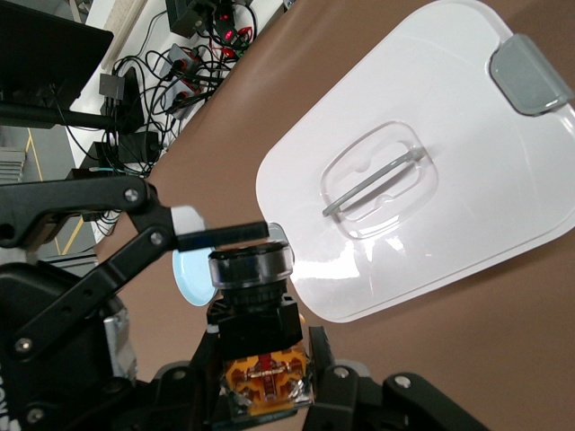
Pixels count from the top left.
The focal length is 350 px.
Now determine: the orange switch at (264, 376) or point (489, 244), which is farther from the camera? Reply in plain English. The farther one is point (489, 244).
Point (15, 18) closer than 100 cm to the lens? Yes
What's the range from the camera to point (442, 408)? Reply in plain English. Point (442, 408) sits about 9.5 cm away.
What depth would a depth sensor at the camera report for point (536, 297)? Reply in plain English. Roughly 39.9 cm from the viewpoint.
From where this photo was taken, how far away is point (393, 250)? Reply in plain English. 35.1 cm from the camera.
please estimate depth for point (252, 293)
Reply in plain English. 15.0 cm or so.
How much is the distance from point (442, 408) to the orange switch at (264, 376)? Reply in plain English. It's about 7.1 cm.
